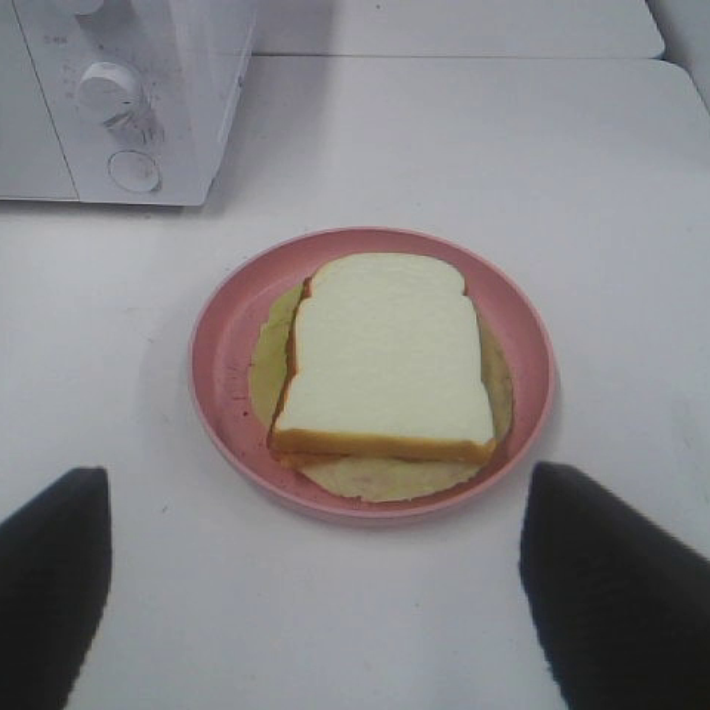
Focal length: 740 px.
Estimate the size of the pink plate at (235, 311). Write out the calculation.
Actual span ~ 20.6 cm
Edges: (191, 375), (553, 375)
Span in the image = 553 - 191 = 362 px
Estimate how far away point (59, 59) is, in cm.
45.8
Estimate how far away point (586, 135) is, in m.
0.62
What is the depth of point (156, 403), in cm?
44.2
